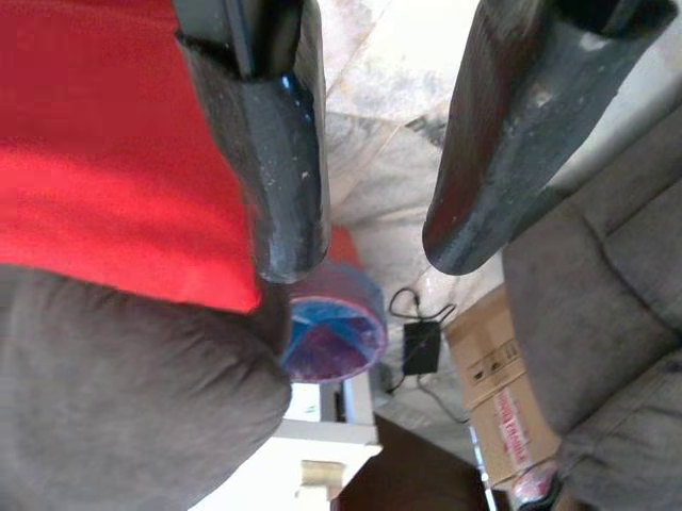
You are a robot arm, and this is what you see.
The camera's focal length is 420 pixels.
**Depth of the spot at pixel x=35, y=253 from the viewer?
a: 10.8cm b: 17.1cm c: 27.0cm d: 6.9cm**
c: 27.0cm

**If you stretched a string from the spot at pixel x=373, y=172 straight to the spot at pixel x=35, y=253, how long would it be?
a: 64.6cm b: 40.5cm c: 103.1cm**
a: 64.6cm

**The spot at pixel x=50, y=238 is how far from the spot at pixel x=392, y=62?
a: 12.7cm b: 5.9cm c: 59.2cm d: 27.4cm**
c: 59.2cm

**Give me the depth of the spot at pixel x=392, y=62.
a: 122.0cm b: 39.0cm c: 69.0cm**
c: 69.0cm

